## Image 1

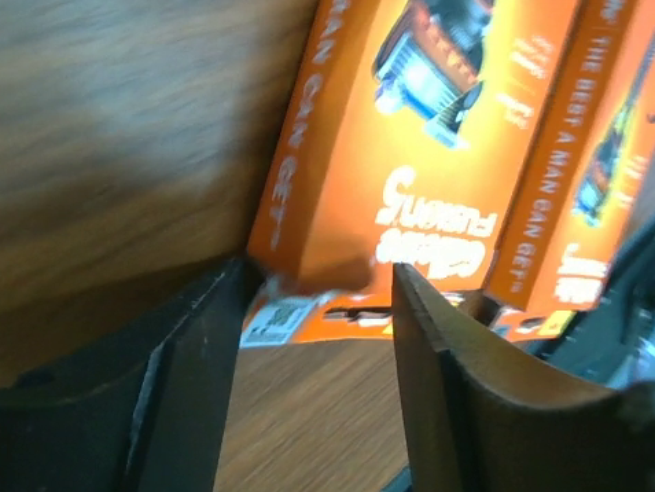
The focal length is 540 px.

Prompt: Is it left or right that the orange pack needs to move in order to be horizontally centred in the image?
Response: left

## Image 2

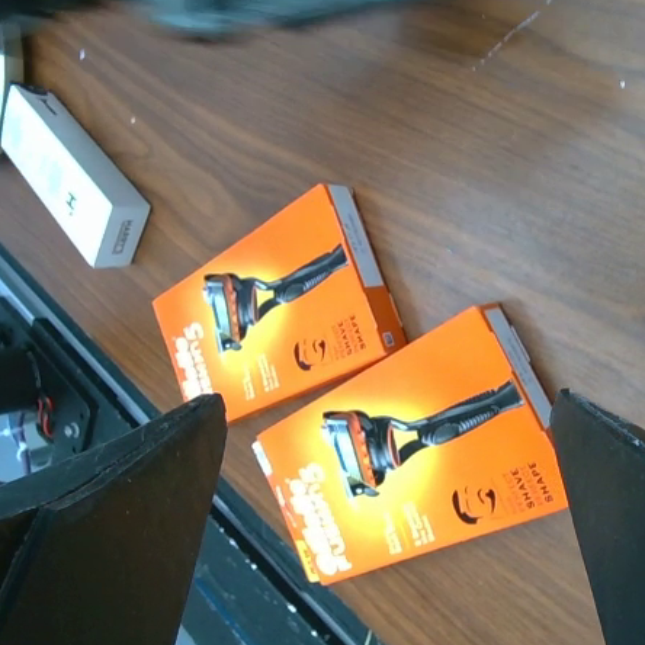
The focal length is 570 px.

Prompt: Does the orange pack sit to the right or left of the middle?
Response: right

